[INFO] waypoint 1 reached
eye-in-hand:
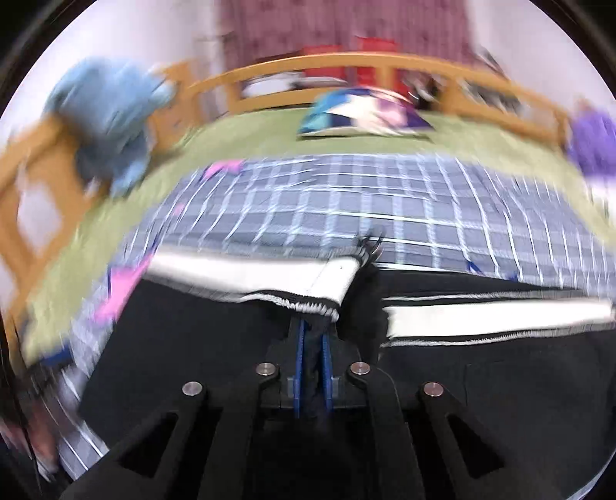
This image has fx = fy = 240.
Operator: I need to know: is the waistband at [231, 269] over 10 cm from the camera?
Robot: yes
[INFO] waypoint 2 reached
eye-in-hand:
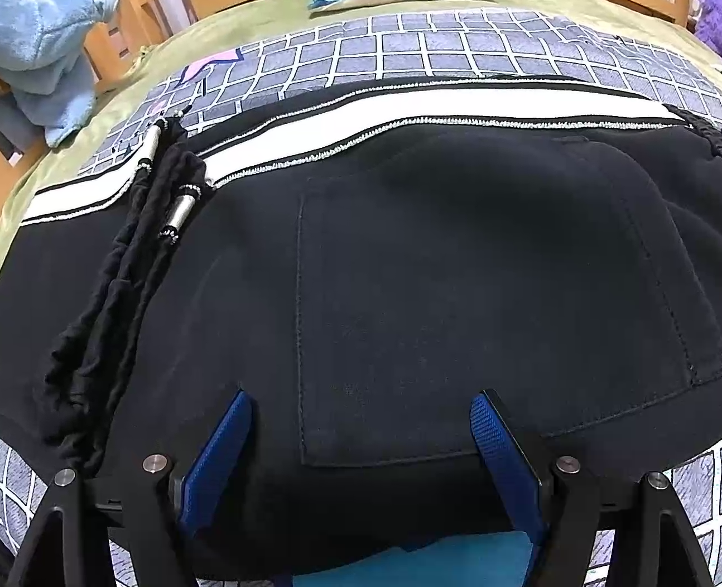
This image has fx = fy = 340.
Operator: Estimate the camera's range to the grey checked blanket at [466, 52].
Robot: 26.0 cm
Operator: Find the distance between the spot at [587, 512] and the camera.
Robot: 5.1 cm
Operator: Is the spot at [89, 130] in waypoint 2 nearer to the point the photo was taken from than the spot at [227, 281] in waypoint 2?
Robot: no
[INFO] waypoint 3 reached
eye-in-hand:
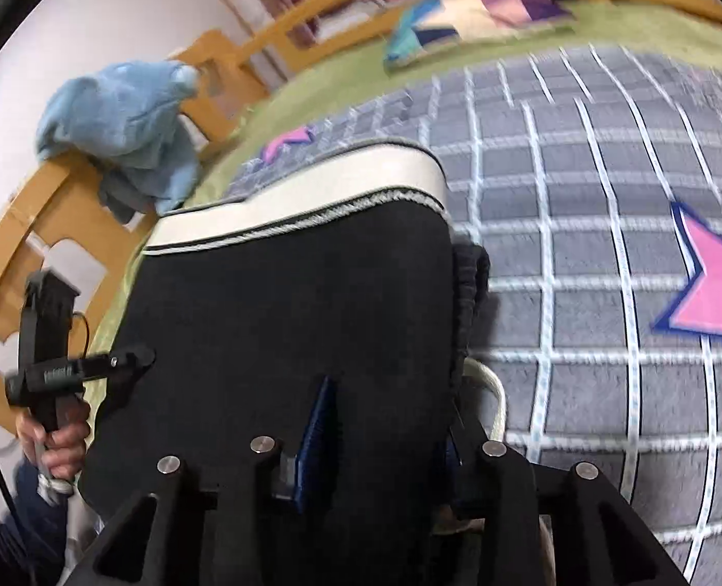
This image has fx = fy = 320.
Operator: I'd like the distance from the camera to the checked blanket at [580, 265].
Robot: 13.2 cm
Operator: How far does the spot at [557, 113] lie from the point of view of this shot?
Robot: 17.5 cm
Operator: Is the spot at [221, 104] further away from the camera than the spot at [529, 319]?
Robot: yes
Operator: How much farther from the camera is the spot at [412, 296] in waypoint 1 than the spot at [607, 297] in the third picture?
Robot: 8.0 cm
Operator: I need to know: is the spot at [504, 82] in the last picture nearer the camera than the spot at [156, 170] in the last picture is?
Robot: yes
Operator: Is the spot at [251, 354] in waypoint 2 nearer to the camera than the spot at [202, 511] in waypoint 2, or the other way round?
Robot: the spot at [202, 511] in waypoint 2
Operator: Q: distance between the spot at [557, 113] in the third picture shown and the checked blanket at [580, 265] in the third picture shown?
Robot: 13.2 cm
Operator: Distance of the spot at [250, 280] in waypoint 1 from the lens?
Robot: 22.4 cm
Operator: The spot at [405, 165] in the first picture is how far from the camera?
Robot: 40.8 cm
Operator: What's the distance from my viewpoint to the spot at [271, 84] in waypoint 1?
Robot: 140.8 cm
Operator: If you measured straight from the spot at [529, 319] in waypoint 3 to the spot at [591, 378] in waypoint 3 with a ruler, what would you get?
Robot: 4.1 cm
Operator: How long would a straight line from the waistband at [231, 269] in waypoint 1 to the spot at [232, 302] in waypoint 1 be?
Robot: 3.6 cm
